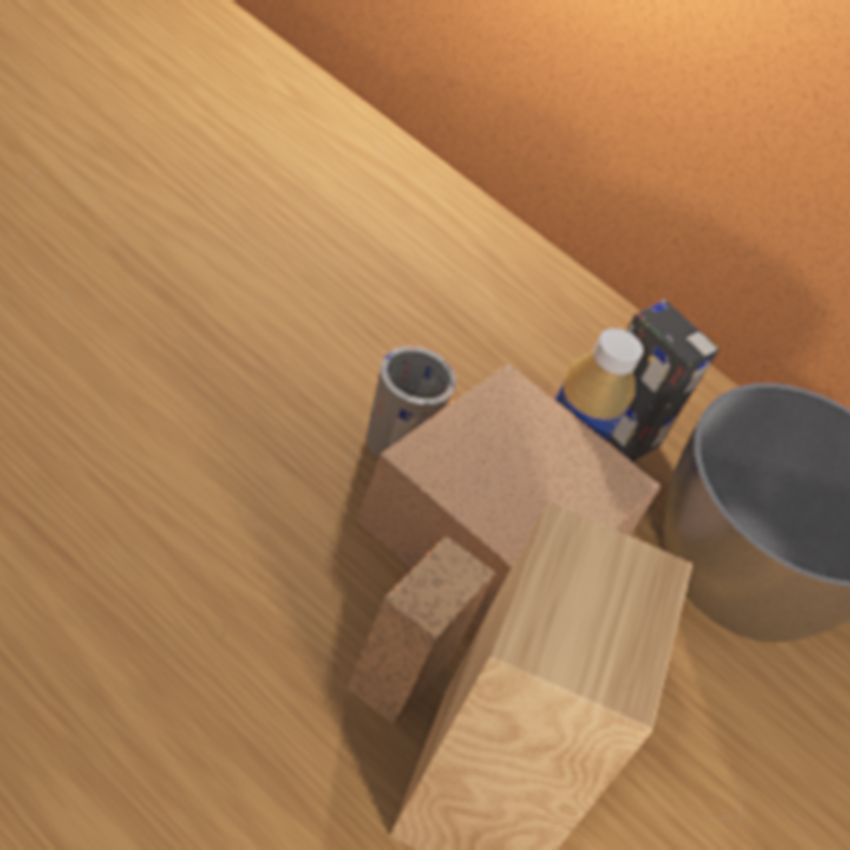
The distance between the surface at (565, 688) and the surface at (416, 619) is 5.5 inches.
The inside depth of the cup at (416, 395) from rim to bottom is 2.7 inches.
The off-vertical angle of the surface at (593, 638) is 90 deg.
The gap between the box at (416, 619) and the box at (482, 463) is 1.3 inches.
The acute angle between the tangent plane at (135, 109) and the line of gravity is 90 deg.
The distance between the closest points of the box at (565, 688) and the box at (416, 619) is 0.4 inches.
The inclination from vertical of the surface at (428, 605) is 90 deg.
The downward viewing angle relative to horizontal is 46 deg.
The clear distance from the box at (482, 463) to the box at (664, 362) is 2.8 inches.
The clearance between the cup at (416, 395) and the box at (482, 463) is 0.2 inches.
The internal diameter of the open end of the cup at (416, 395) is 1.8 inches.
